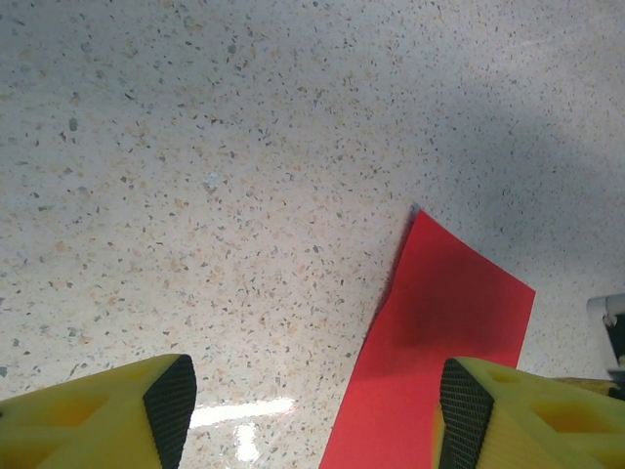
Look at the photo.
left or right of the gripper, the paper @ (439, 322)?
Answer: Right, I think.
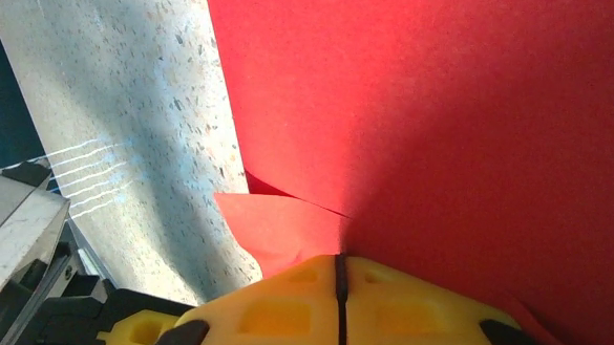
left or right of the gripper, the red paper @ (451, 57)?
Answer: Right, I think.
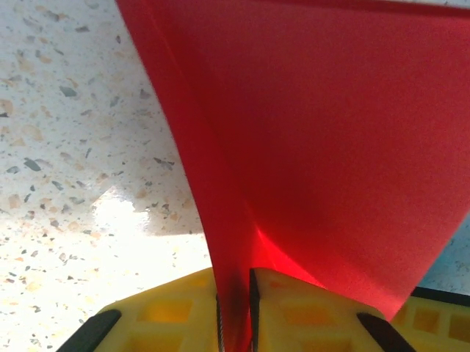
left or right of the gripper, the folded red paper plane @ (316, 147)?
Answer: Right, I think.
